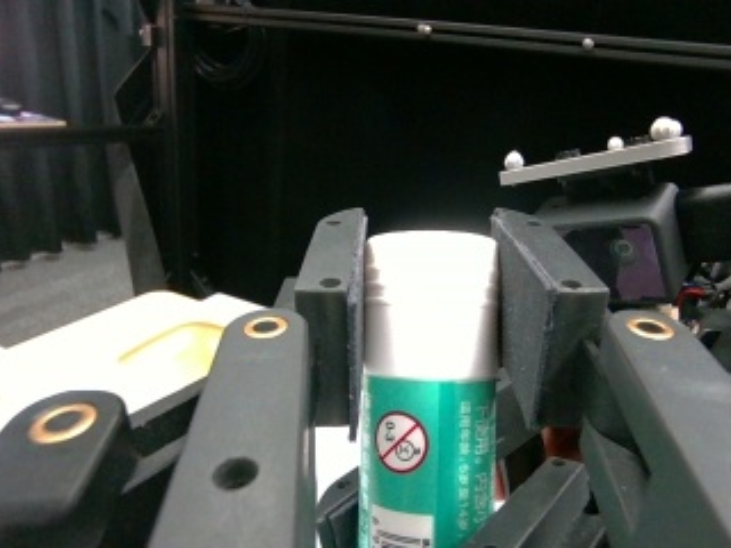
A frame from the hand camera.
Question: What distance separates the white cap at (432,279) from the camera?
[A] 83 mm
[B] 120 mm
Answer: A

Question: Is the surface at (195,97) less than 2200 mm out from the lens?
[A] Yes
[B] No
Answer: A

Question: What's the camera depth reading for the surface at (138,293)?
[A] 1030 mm
[B] 1480 mm
Answer: B

Question: If I'm looking through this camera, how far away is the surface at (435,117)?
[A] 1534 mm
[B] 891 mm
Answer: B

